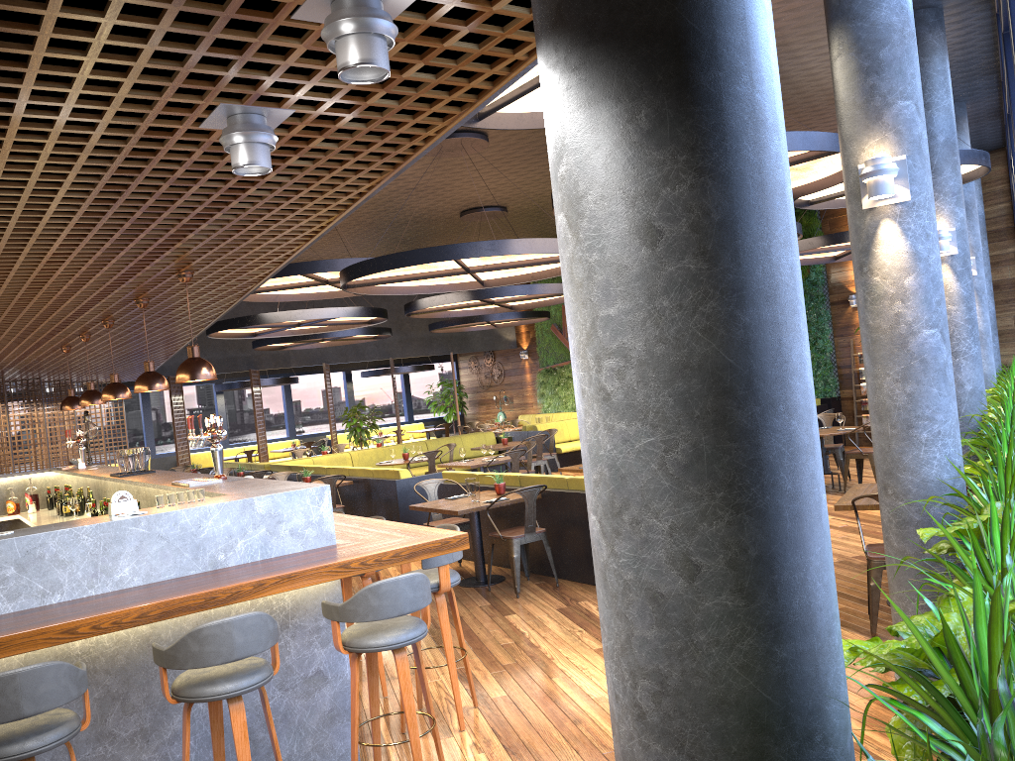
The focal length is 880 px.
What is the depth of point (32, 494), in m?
9.867
